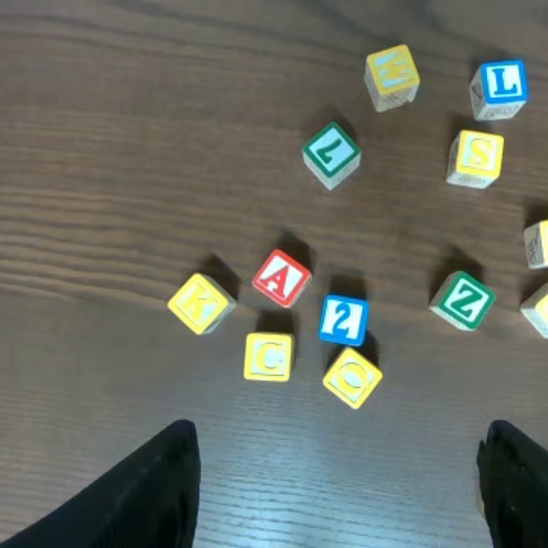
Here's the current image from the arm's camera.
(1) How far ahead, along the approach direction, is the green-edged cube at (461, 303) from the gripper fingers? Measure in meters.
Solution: Something like 0.215 m.
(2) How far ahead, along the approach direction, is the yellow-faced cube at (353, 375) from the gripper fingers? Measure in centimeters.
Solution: Approx. 19.1 cm.
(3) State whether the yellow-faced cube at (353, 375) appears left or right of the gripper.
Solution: Right, judging by the image.
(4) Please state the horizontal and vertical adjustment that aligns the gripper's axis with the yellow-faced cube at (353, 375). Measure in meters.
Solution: Go 0.012 m right and 0.129 m down.
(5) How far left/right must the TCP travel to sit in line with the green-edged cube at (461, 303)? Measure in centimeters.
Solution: From here, 8.4 cm right.
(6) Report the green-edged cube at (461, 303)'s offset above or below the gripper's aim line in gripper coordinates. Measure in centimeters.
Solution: You'd move 8.9 cm down.
